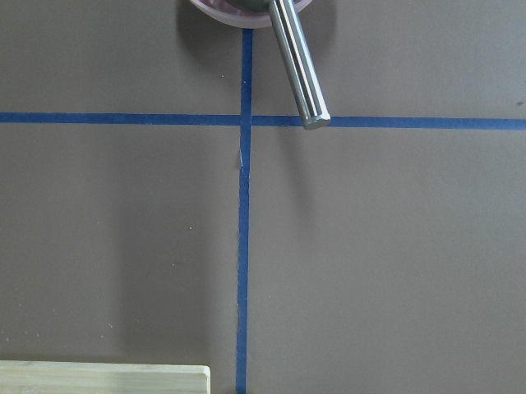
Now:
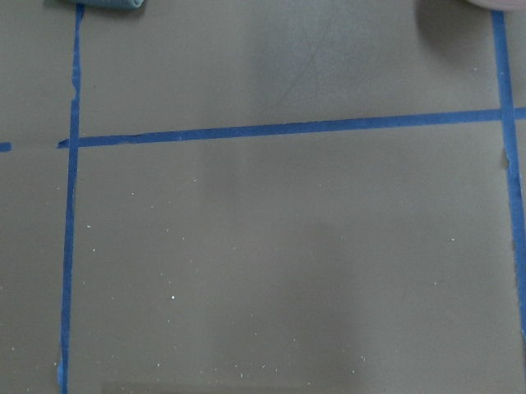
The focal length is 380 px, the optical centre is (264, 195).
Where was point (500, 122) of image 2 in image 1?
[238, 127]
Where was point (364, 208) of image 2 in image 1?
[118, 197]
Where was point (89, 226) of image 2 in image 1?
out of view
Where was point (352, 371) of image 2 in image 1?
[101, 336]
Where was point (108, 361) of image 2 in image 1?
out of view
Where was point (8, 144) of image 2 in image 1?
out of view
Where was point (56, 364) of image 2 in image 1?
out of view
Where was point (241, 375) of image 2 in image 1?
[6, 339]
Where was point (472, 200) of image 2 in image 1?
[209, 195]
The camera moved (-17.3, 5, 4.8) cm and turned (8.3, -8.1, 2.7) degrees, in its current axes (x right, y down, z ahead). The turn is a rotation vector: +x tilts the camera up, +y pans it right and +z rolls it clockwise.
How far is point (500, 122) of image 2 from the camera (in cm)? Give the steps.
Match in image 1: (238, 127)
Lens distortion: small
With the camera's turn undone = (238, 127) rotated by (-8.3, 8.1, -2.7) degrees = (290, 183)
Parallax in x = 290 - 500 = -210 px
Pixels from centre = 290 - 264 = 26 px
Depth = (focal length * move right - pixels from centre * move ahead) / parallax = (380 * (-17.3) - 26 * 4.8) / (-210) = (-6574 - 124.8) / (-210) = -6698.8 / (-210) = 31.9 cm
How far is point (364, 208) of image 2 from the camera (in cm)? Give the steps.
Match in image 1: (118, 197)
Lens distortion: small
With the camera's turn undone = (118, 197) rotated by (-8.3, 8.1, -2.7) degrees = (177, 257)
Parallax in x = 177 - 364 = -187 px
Pixels from centre = 177 - 264 = -87 px
Depth = (focal length * move right - pixels from centre * move ahead) / parallax = (380 * (-17.3) - (-87) * 4.8) / (-187) = (-6574 - (-417.6)) / (-187) = -6156.4 / (-187) = 32.9 cm
